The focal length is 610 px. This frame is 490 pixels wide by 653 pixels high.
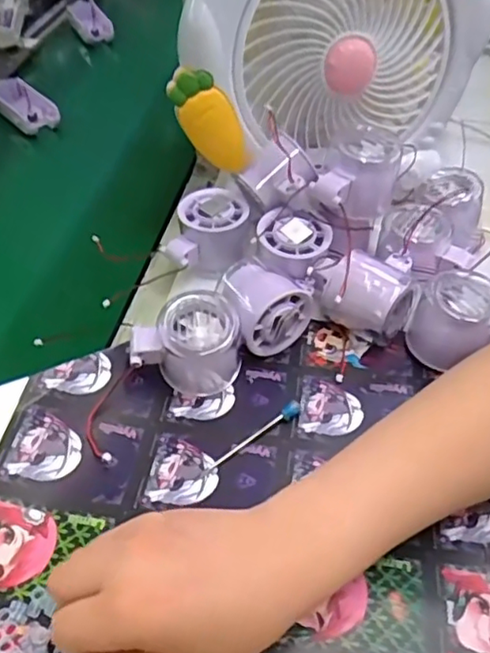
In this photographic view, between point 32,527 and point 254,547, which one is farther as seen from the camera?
point 32,527

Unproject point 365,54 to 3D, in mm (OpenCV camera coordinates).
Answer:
(97, -218, 496)

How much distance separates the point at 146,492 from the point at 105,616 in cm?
12.5

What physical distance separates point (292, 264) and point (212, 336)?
98mm

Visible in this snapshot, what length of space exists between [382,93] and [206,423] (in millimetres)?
322

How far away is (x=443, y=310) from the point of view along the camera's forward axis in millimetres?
425

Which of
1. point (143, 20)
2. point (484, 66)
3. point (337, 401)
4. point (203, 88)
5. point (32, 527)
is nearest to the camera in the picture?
point (32, 527)

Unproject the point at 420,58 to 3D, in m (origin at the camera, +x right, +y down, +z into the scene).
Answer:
(0.150, -0.229, 0.527)

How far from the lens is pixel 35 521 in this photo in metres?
0.368

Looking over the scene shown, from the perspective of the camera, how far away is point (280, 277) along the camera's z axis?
458 millimetres

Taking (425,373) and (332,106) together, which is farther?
(332,106)

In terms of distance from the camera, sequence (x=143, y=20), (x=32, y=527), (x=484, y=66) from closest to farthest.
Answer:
(x=32, y=527), (x=484, y=66), (x=143, y=20)

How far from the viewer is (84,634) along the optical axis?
27.0 centimetres

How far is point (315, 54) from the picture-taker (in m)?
0.499

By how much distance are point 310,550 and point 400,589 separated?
0.081 metres

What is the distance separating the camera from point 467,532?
363mm

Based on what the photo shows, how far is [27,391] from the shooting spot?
42.1cm

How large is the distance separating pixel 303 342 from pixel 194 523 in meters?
0.210

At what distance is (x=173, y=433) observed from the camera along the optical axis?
416 mm

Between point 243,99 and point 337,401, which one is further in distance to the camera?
point 243,99

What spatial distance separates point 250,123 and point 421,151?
16.6 centimetres

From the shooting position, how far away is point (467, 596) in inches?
13.18

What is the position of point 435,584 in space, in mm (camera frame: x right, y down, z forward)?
(108, 147, 341)
